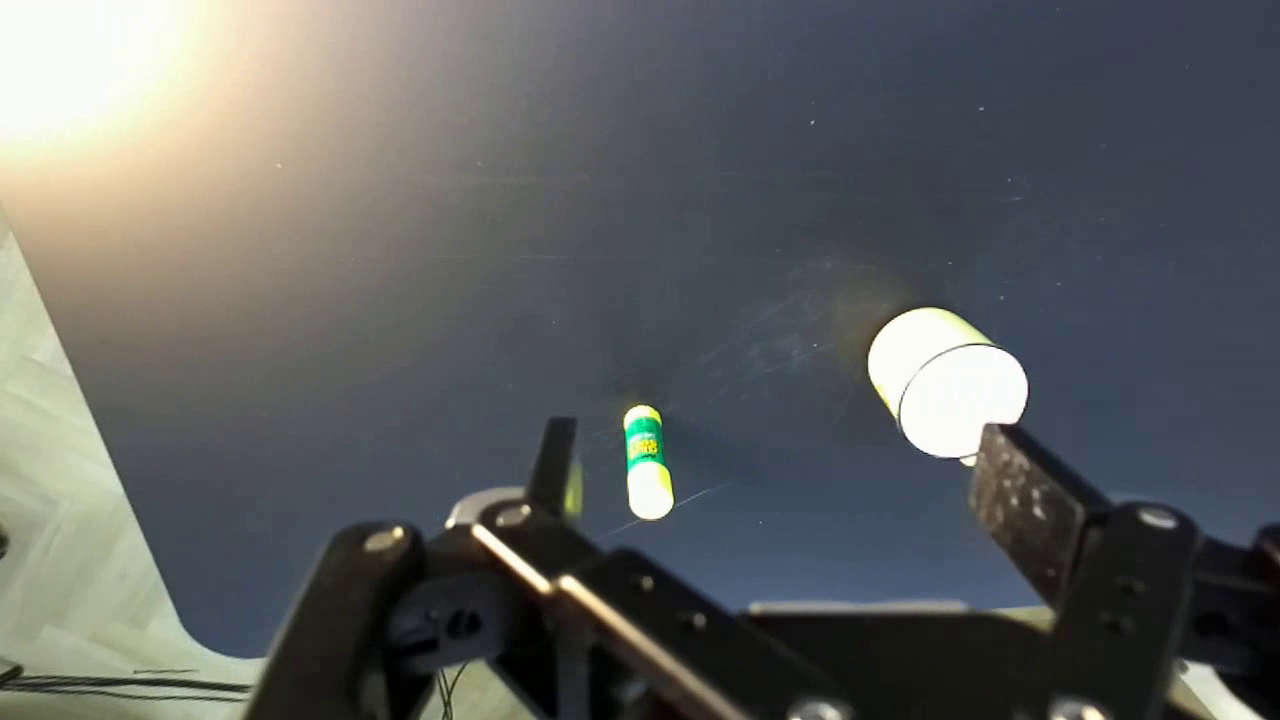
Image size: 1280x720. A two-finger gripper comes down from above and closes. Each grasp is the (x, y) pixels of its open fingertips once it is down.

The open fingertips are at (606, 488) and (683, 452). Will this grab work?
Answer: Yes

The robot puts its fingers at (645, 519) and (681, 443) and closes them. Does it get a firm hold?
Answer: Yes

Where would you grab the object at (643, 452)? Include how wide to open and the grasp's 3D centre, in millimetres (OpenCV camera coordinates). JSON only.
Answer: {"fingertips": [[615, 480], [682, 474]], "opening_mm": 50, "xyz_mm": [3, 84, 541]}

